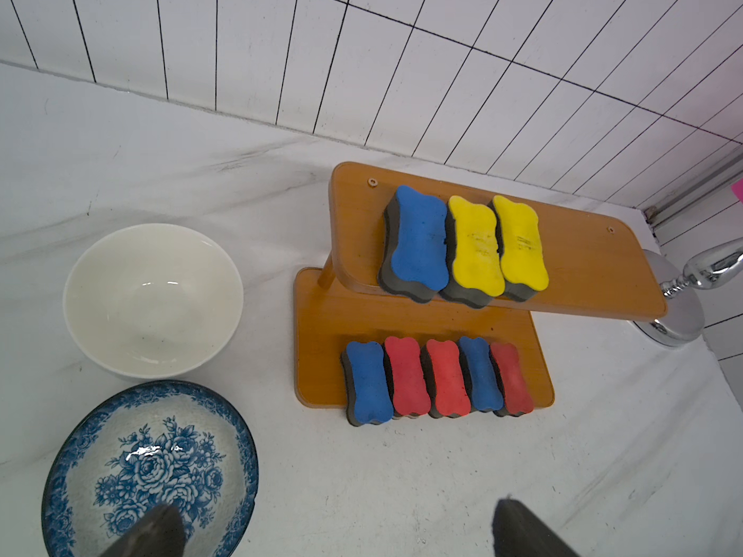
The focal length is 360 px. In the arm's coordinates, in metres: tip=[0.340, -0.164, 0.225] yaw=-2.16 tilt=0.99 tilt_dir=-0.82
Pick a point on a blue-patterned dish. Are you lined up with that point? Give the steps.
Blue-patterned dish: at (163, 446)
Spot straight below the gripper: (249, 514)
Offset right in the picture ≈ -0.061 m
Offset up in the picture ≈ 0.042 m
Picture right, in the arm's axes = (cos(yaw), sin(yaw)) = (cos(-2.16), sin(-2.16)) = (-0.556, -0.831)
Picture up, in the arm's axes = (-sin(yaw), cos(yaw)) = (0.831, -0.556)
Move = offset right * picture right + offset up * picture up = -0.061 * (-0.556, -0.831) + 0.042 * (0.831, -0.556) = (0.069, 0.027) m
Goal = tip + move = (0.340, -0.164) + (0.069, 0.027) = (0.409, -0.137) m
Length of the move = sqrt(0.069^2 + 0.027^2) = 0.074 m
Lined up (within 0.02 m)? 0.074 >= 0.02, so no
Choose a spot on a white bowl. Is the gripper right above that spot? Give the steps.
White bowl: at (152, 293)
Spot straight below the gripper: (249, 514)
Offset right in the picture ≈ -0.092 m
Offset up in the picture ≈ 0.159 m
Picture right, in the arm's axes = (cos(yaw), sin(yaw)) = (cos(-2.16), sin(-2.16)) = (-0.556, -0.831)
Picture up, in the arm's axes = (-sin(yaw), cos(yaw)) = (0.831, -0.556)
Move = offset right * picture right + offset up * picture up = -0.092 * (-0.556, -0.831) + 0.159 * (0.831, -0.556) = (0.183, -0.012) m
Goal = tip + move = (0.340, -0.164) + (0.183, -0.012) = (0.523, -0.176) m
Length of the move = sqrt(0.183^2 + (-0.012)^2) = 0.183 m
Lined up (within 0.02 m)? 0.183 >= 0.02, so no
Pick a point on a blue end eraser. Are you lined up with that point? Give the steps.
Blue end eraser: at (480, 377)
Spot straight below the gripper: (249, 514)
Offset right in the picture ≈ 0.214 m
Offset up in the picture ≈ 0.110 m
Picture right, in the arm's axes = (cos(yaw), sin(yaw)) = (cos(-2.16), sin(-2.16)) = (-0.556, -0.831)
Picture up, in the arm's axes = (-sin(yaw), cos(yaw)) = (0.831, -0.556)
Move = offset right * picture right + offset up * picture up = 0.214 * (-0.556, -0.831) + 0.110 * (0.831, -0.556) = (-0.028, -0.239) m
Goal = tip + move = (0.340, -0.164) + (-0.028, -0.239) = (0.312, -0.403) m
Length of the move = sqrt((-0.028)^2 + (-0.239)^2) = 0.241 m
Lined up (within 0.02 m)? 0.241 >= 0.02, so no
